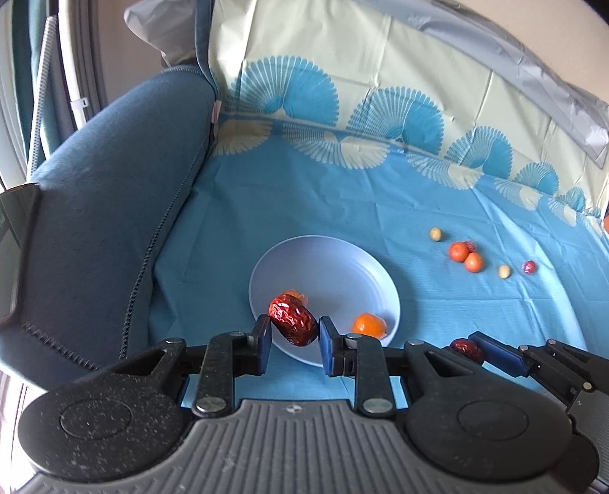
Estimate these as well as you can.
The pale blue plate at (342, 266) has a depth from the camera of 40.3 centimeters.
Out of the wrinkled red date at (292, 319) and the point at (67, 339), closest to the camera is the wrinkled red date at (292, 319).
The point at (534, 226) has a depth from the camera of 58.4 centimeters.
Between the point at (125, 301) and the point at (337, 365), the more distant from the lens is the point at (125, 301).
The point at (445, 214) sits 54.4 centimeters from the camera.
Looking through the camera, the point at (184, 337) is about 29.4 centimeters away.
The distance from the camera to the point at (185, 170) comes out to 44.6 centimeters.
